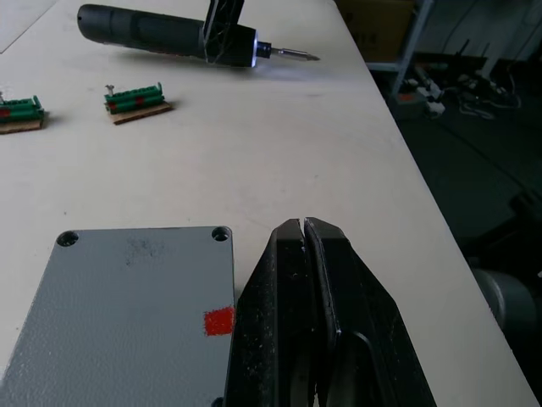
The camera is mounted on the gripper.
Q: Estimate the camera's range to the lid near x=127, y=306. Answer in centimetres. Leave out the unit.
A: 11.9
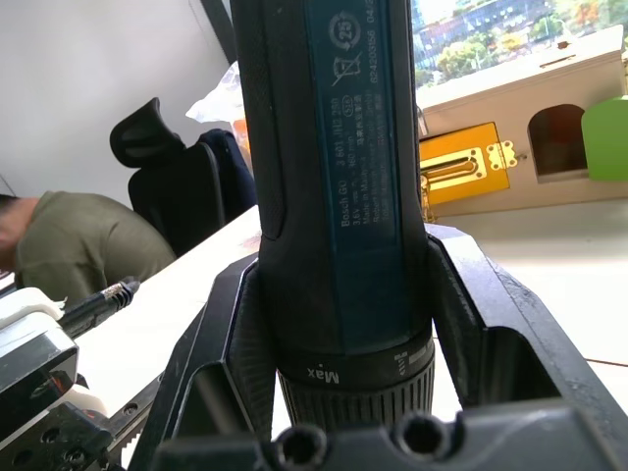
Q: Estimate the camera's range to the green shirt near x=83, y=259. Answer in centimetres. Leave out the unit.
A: 80.6
